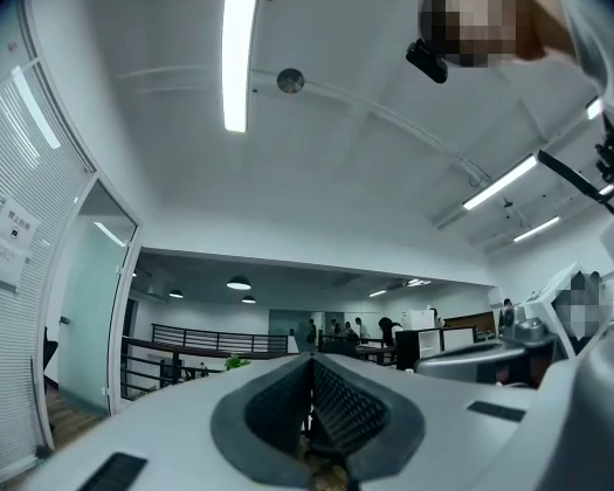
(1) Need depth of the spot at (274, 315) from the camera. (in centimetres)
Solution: around 686.7 centimetres
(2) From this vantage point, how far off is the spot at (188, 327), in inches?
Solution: around 235.6 inches
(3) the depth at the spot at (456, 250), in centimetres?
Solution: around 352.8 centimetres
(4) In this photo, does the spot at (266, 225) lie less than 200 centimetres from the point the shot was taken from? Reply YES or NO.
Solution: NO
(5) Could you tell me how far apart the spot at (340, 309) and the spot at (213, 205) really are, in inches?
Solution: around 261.4 inches
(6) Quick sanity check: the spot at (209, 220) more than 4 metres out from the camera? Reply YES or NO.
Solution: NO
